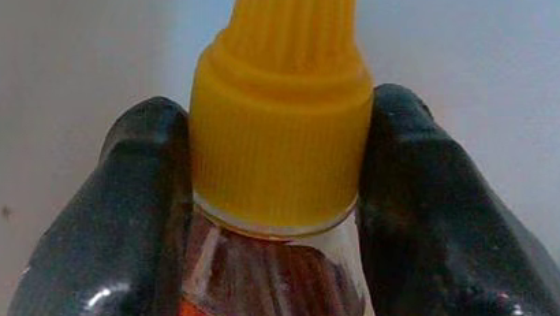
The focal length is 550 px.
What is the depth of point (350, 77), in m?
0.076
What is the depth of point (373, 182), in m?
0.084
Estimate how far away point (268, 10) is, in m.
0.072
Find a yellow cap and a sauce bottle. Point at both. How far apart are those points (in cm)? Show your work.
Yellow cap: pixel (282, 90), depth: about 7.3 cm
Sauce bottle: pixel (272, 309), depth: about 8.8 cm
Gap in the image plane: about 3.5 cm
Depth gap = 8.8 - 7.3 = 1.5 cm
Straight-line distance = sqrt(gap in the image plane^2 + depth gap^2) = sqrt(3.5^2 + 1.5^2) = 3.8 cm
